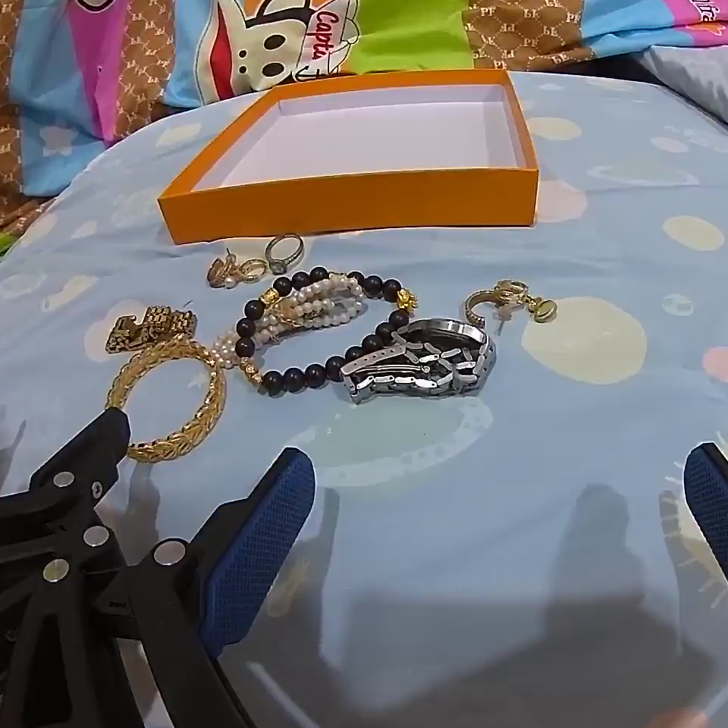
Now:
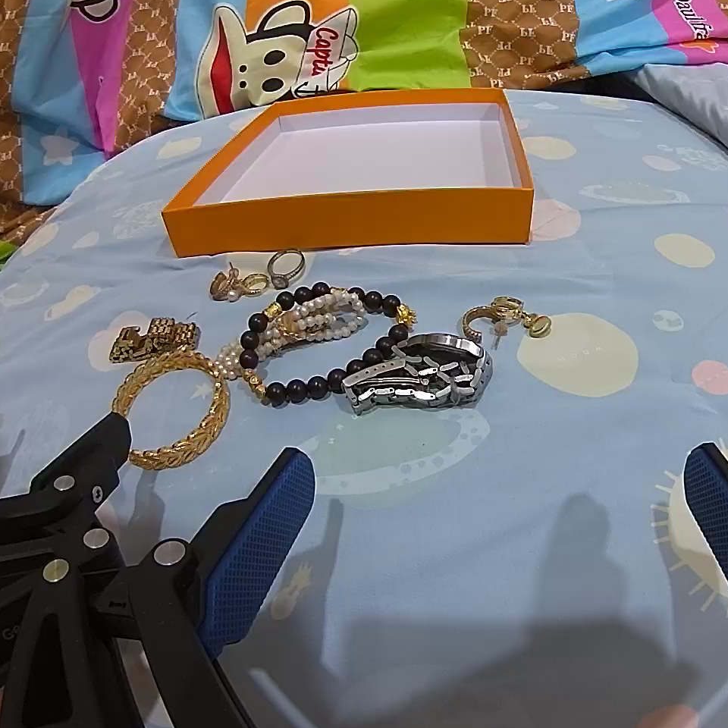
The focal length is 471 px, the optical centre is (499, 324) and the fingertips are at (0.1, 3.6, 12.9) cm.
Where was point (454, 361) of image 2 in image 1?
[456, 347]
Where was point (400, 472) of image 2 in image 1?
[401, 462]
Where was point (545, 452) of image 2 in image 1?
[552, 442]
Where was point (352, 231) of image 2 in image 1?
[352, 214]
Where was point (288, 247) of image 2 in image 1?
[287, 232]
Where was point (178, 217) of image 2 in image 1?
[175, 203]
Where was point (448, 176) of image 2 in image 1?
[450, 157]
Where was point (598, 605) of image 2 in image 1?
[611, 600]
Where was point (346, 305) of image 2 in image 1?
[345, 290]
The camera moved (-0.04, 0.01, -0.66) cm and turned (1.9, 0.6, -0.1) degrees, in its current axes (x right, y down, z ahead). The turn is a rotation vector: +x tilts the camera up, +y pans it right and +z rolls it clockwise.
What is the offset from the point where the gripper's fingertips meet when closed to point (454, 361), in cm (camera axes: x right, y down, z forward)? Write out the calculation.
Same point in image 1: (456, 347)
Lens distortion: small
Without the rotation = (456, 347) rotated by (-1.9, -0.6, 0.1) degrees = (451, 363)
Parallax in x = 451 - 454 = -3 px, too small to triangulate
Depth by eye: about 16.8 cm
Right of the camera = (x - centre x) * depth / focal length = (454 - 499) * 16.8 / 471 = -1.6 cm
Down from the camera = (y - centre y) * depth / focal length = (361 - 324) * 16.8 / 471 = 1.3 cm
From the fingertips = (right, down, depth) - fingertips = (-1.6, 1.3, 16.8) - (0.1, 3.6, 12.9) = (-1.7, -2.3, 3.9) cm
Would closing now pinch that exact spot? no
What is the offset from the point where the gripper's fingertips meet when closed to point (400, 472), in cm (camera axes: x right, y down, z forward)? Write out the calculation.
Same point in image 1: (401, 462)
Lens distortion: small
Without the rotation = (401, 462) rotated by (-1.9, -0.6, 0.1) degrees = (395, 479)
Parallax in y = 479 - 472 = 7 px, too small to triangulate
Depth by eye: about 14.5 cm
Right of the camera: about -3.2 cm
Down from the camera: about 4.8 cm
From the fingertips = (right, down, depth) - fingertips = (-3.2, 4.8, 14.5) - (0.1, 3.6, 12.9) = (-3.3, 1.2, 1.6) cm
Would closing now pinch that exact spot? maybe
